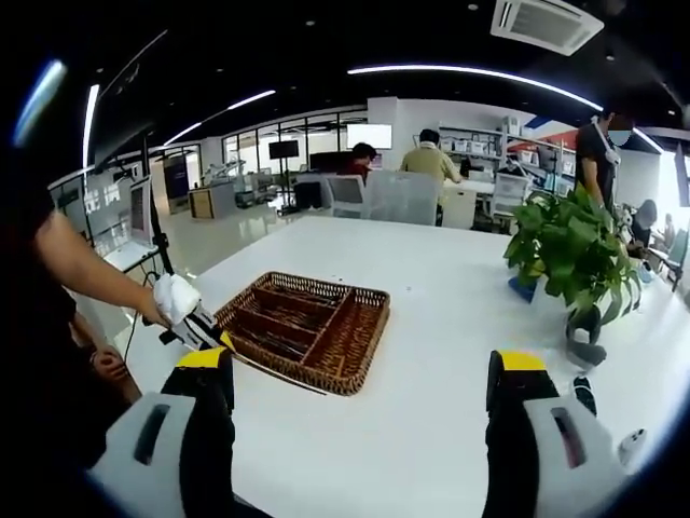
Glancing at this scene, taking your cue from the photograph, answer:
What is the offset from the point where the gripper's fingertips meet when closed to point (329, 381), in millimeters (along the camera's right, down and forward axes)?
(-57, 151, 193)

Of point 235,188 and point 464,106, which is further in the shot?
point 235,188

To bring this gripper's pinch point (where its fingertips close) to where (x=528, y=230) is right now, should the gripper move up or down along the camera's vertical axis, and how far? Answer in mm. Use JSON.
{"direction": "up", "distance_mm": 106}

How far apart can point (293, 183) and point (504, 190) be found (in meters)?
4.384

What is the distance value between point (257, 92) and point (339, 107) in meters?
2.240

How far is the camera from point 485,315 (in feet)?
1.669

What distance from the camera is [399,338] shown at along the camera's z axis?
1.500 feet

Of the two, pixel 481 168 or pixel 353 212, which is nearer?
pixel 353 212

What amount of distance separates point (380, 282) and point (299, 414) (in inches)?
17.14

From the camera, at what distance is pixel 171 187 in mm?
4736

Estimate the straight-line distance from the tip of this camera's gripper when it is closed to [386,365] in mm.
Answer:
308

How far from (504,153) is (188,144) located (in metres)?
8.453

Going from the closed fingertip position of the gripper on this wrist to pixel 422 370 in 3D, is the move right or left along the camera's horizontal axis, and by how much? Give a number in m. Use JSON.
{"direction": "right", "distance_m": 0.109}

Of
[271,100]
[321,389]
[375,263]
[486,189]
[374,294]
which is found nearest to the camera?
[321,389]

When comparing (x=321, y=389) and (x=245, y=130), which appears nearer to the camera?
(x=321, y=389)

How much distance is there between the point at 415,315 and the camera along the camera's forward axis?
525 mm

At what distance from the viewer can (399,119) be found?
4561 mm

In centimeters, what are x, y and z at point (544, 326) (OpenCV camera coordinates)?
(46.1, 18.3, 39.6)

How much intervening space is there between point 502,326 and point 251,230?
393.0cm

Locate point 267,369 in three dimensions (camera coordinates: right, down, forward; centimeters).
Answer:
(-17.1, 22.4, 36.8)

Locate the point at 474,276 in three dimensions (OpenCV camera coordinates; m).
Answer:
(0.379, 0.079, 0.665)

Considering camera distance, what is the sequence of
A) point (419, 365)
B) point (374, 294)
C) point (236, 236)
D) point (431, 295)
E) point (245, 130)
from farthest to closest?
1. point (245, 130)
2. point (236, 236)
3. point (431, 295)
4. point (374, 294)
5. point (419, 365)

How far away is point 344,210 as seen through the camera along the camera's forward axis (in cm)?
217.2

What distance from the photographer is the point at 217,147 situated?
5429mm

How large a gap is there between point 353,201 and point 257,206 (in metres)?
4.088

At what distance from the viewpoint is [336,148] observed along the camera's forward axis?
5410 millimetres

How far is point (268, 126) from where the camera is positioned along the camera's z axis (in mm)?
5299
